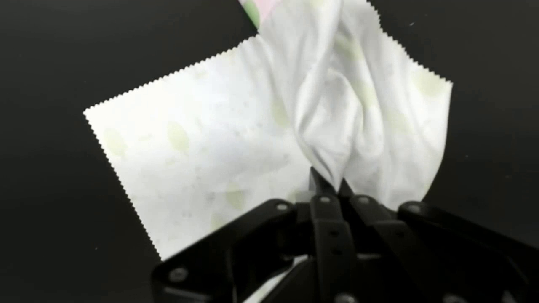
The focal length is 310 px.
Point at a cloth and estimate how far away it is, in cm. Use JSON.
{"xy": [317, 97], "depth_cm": 16.1}
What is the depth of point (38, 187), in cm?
20.2
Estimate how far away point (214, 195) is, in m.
0.19
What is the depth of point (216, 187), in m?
0.19
